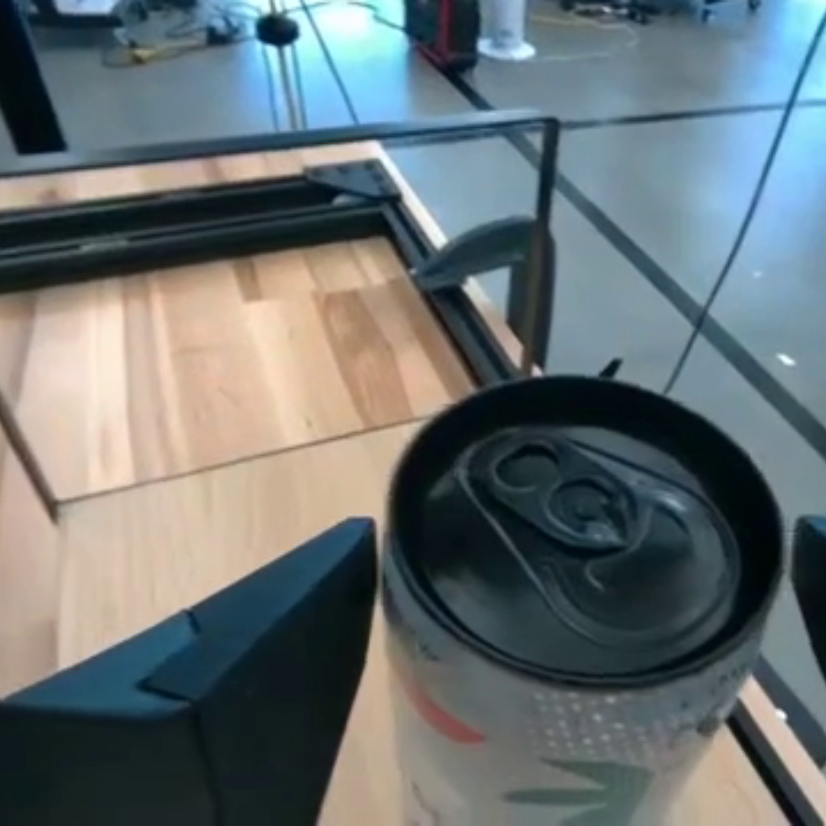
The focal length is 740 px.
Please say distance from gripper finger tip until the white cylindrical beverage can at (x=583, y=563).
approximately 14 millimeters
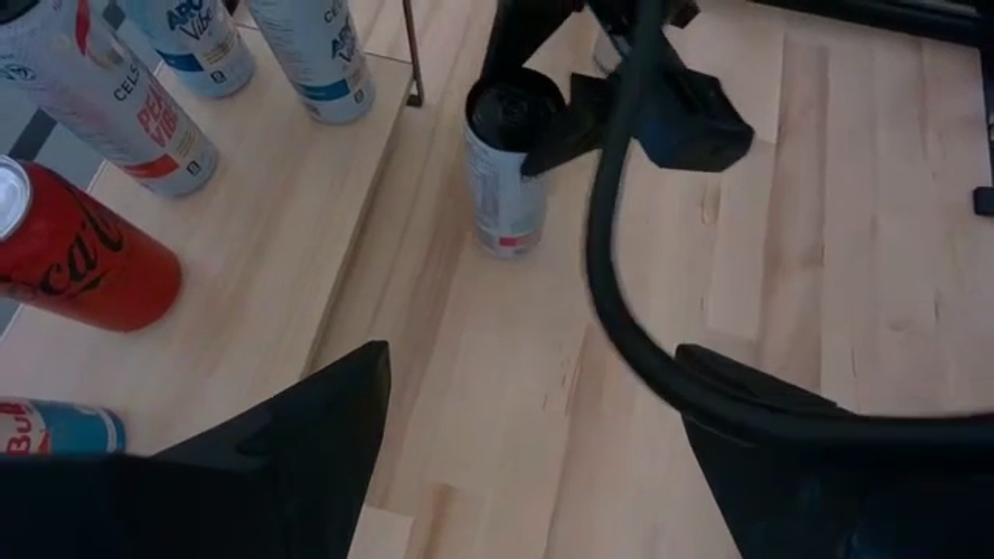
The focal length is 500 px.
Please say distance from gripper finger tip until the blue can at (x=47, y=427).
approximately 288 millimeters
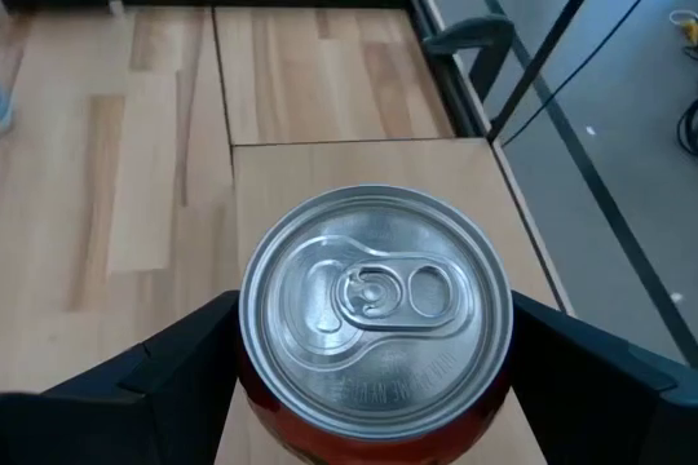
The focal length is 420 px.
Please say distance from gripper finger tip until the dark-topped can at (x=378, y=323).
approximately 28 millimeters
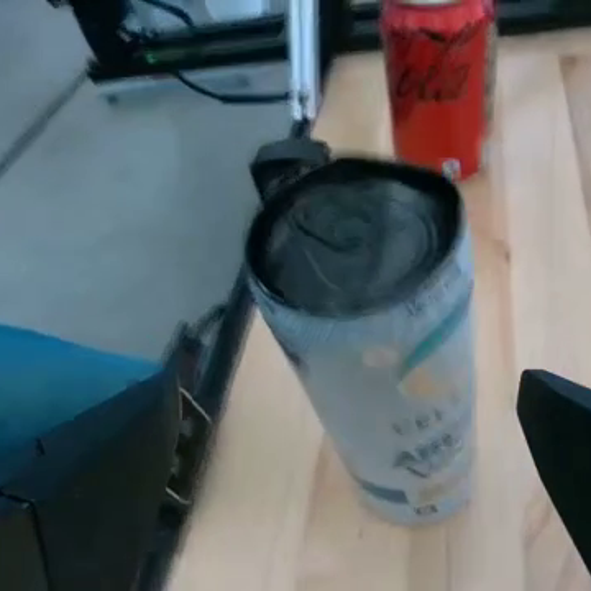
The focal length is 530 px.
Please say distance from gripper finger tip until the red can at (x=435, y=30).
approximately 245 millimeters
